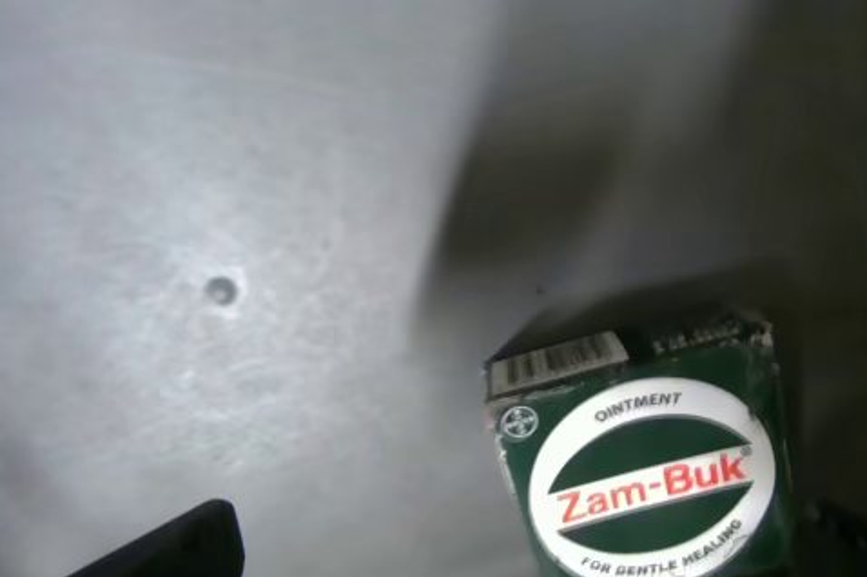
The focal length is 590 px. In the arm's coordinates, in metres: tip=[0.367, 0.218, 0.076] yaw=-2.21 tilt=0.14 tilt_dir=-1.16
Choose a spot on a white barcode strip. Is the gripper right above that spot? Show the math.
White barcode strip: at (574, 356)
Where the gripper would land: (497, 436)
Offset right in the image ≈ 0.018 m
Offset up in the image ≈ 0.013 m
Image right, in the arm's axes = (cos(yaw), sin(yaw)) = (cos(-2.21), sin(-2.21)) = (-0.597, -0.803)
Image up, in the arm's axes = (-sin(yaw), cos(yaw)) = (0.803, -0.597)
Move = offset right × image right + offset up × image up = 0.018 × (-0.597, -0.803) + 0.013 × (0.803, -0.597) = (0.000, -0.022) m
New position = tip + move = (0.367, 0.218) + (0.000, -0.022) = (0.367, 0.196) m
Distance to move = √(0.000² + (-0.022)²) = 0.022 m
Lined up (within 0.02 m)? 0.022 ≥ 0.02, so no
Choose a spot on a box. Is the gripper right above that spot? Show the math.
Box: at (639, 425)
Where the gripper would land: (497, 436)
Offset right in the image ≈ 0.031 m
Offset up in the image ≈ 0.002 m
Image right, in the arm's axes = (cos(yaw), sin(yaw)) = (cos(-2.21), sin(-2.21)) = (-0.597, -0.803)
Image up, in the arm's axes = (-sin(yaw), cos(yaw)) = (0.803, -0.597)
Move = offset right × image right + offset up × image up = 0.031 × (-0.597, -0.803) + 0.002 × (0.803, -0.597) = (-0.017, -0.026) m
New position = tip + move = (0.367, 0.218) + (-0.017, -0.026) = (0.350, 0.192) m
Distance to move = √((-0.017)² + (-0.026)²) = 0.031 m
Lined up (within 0.02 m)? 0.031 ≥ 0.02, so no
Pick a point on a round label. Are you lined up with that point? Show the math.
Round label: at (650, 487)
Where the gripper would land: (497, 436)
Offset right in the image ≈ 0.034 m
Offset up in the image ≈ -0.014 m
Image right, in the arm's axes = (cos(yaw), sin(yaw)) = (cos(-2.21), sin(-2.21)) = (-0.597, -0.803)
Image up, in the arm's axes = (-sin(yaw), cos(yaw)) = (0.803, -0.597)
Move = offset right × image right + offset up × image up = 0.034 × (-0.597, -0.803) + (-0.014) × (0.803, -0.597) = (-0.032, -0.019) m
New position = tip + move = (0.367, 0.218) + (-0.032, -0.019) = (0.335, 0.199) m
Distance to move = √((-0.032)² + (-0.019)²) = 0.037 m
Lined up (within 0.02 m)? 0.037 ≥ 0.02, so no
